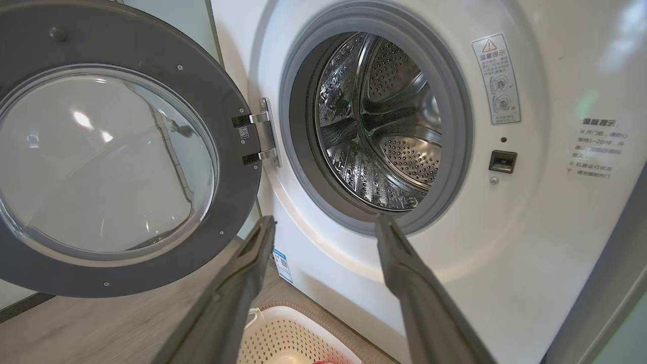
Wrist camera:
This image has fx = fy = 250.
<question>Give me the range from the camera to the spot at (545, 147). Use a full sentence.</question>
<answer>The spot at (545, 147) has a depth from the camera of 21.6 centimeters.</answer>
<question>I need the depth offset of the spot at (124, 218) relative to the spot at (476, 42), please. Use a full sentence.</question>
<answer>In this image, the spot at (124, 218) is behind the spot at (476, 42) by roughly 17.1 centimeters.</answer>
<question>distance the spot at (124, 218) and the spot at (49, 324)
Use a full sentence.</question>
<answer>Between the spot at (124, 218) and the spot at (49, 324), the distance is 68.6 centimeters.</answer>
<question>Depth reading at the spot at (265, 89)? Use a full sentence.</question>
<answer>The spot at (265, 89) has a depth from the camera of 47.4 centimeters.</answer>
